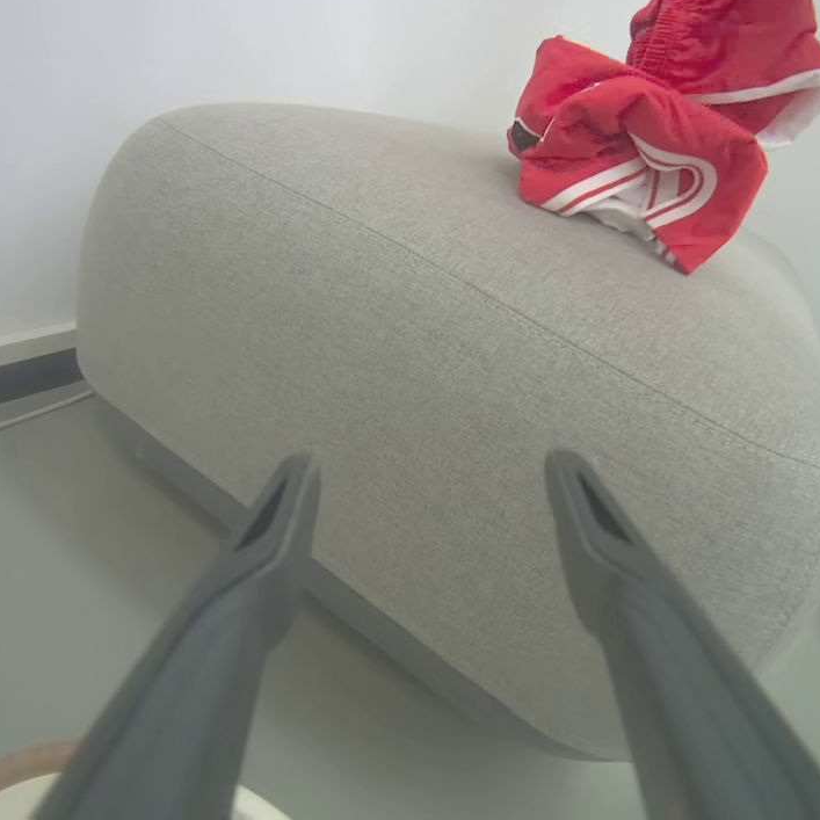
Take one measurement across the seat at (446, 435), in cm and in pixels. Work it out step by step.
Actual size ≈ 31.4 cm
Edge pixels: (367, 637), (535, 208)
Size in pixels = sqrt((535 - 367)^2 + (637 - 208)^2) = 461 px
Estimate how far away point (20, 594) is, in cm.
42.3
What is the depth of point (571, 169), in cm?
37.6
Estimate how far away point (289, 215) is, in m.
0.338
